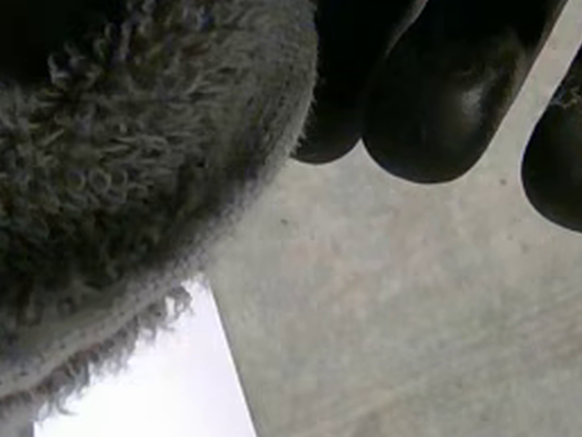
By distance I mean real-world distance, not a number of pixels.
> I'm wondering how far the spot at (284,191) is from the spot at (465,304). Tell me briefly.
Straight line: 9.2 inches.
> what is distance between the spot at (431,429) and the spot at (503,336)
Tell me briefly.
About 4.2 inches apart.
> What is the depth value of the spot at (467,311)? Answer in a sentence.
The spot at (467,311) sits about 32.2 inches away.
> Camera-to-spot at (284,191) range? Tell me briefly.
About 37.1 inches from the camera.
